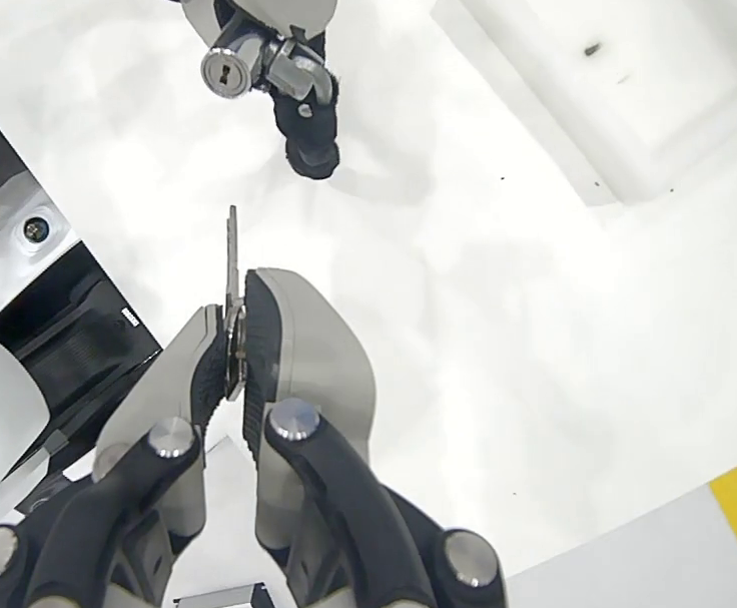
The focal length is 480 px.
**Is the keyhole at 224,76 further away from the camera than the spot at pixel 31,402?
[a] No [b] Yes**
a

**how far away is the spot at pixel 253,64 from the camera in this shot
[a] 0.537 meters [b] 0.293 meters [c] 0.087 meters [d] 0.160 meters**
d

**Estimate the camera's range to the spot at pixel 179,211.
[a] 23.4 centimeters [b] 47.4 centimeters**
b

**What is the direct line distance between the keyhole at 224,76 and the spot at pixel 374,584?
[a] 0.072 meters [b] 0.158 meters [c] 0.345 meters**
b

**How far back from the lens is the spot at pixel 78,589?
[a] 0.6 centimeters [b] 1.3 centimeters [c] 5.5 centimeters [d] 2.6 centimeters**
c

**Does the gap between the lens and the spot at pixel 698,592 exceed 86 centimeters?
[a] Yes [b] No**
a

